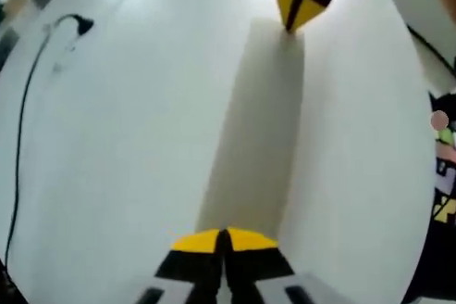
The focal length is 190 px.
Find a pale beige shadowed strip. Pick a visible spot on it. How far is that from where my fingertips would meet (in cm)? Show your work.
Where the fingertips would meet: pixel (221, 218), depth ≈ 12.4 cm
Pale beige shadowed strip: pixel (252, 165), depth ≈ 15.1 cm
Forward = object depth - fingertip depth = 15.1 - 12.4 = 2.7 cm
Right of the fingertips ≈ 2.4 cm
Down from the fingertips ≈ -3.3 cm
Straight-line distance = sqrt(forward^2 + right^2 + down^2) = sqrt(2.7^2 + 2.4^2 + (-3.3)^2) = 4.9 cm
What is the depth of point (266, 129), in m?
0.160
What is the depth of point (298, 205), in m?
0.146
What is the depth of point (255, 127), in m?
0.159
